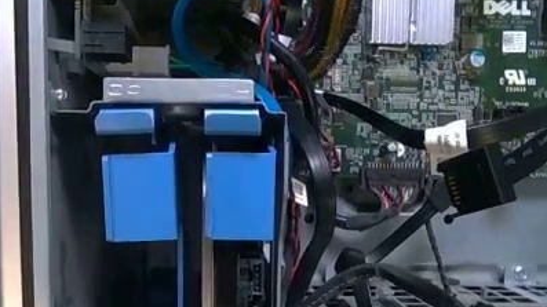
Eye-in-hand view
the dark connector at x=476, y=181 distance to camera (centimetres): 12.4
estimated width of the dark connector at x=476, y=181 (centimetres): 1.3
